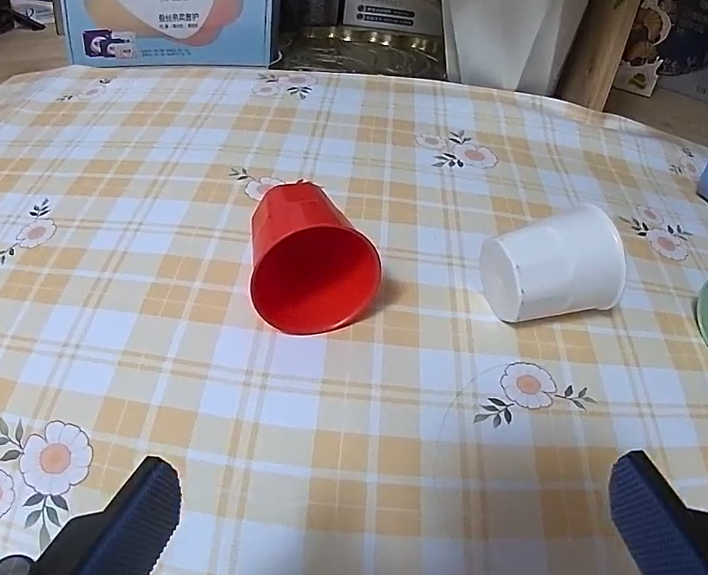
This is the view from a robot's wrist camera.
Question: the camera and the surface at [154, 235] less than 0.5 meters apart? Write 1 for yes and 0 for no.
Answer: 1

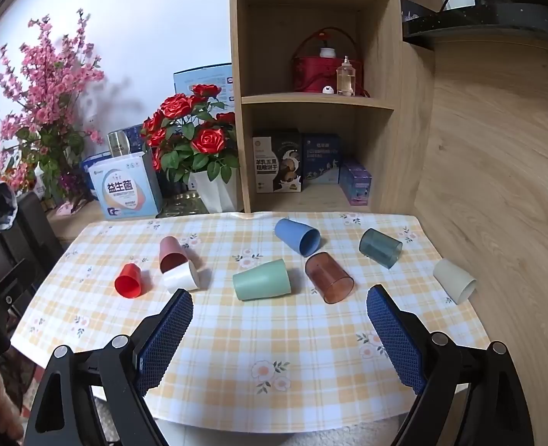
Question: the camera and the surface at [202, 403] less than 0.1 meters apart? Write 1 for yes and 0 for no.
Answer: 0

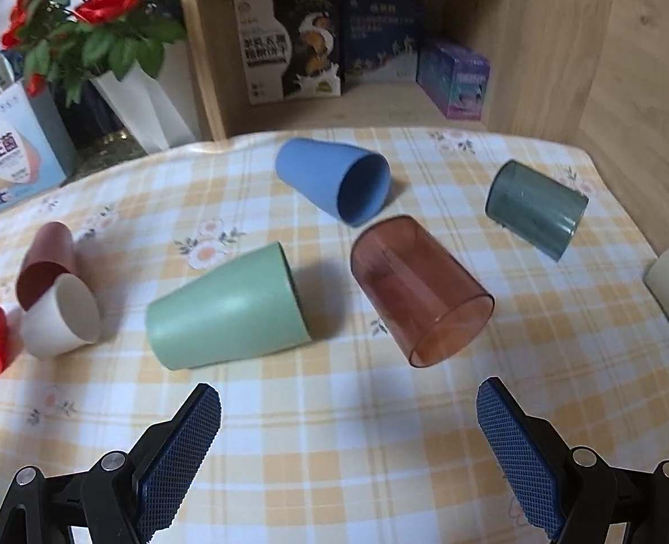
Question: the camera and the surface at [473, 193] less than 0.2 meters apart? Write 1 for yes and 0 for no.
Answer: 0

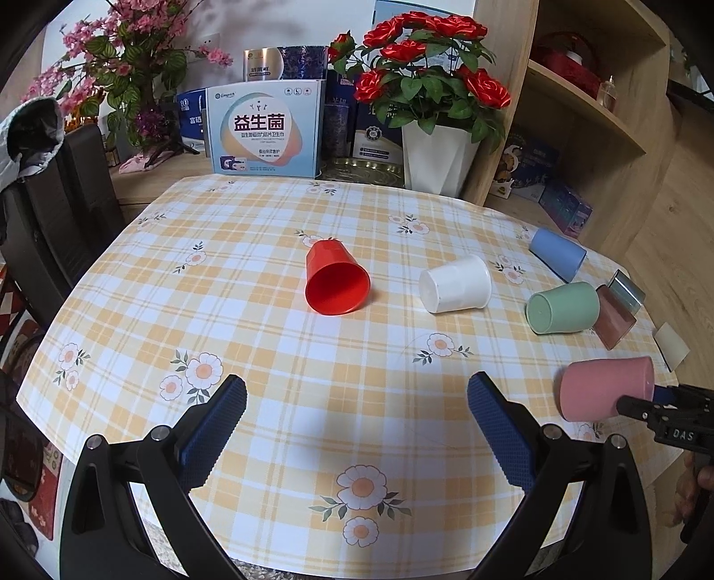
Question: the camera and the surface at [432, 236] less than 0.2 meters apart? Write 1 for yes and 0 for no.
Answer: 0

